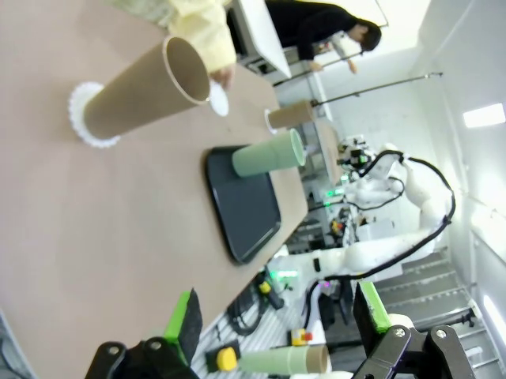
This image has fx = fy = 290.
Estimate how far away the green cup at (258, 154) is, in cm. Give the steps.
Real size ~ 17.3 cm
Endpoints: (232, 160), (303, 146)
Size in pixels = sqrt((303 - 232)**2 + (160 - 146)**2) = 72 px
Distance from the camera = focal length * real size / size in pixels = 290 * 17.3 / 72 = 69.7 cm
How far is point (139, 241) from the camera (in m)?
0.379
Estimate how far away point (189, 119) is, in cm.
56.1
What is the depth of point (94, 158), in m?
0.334
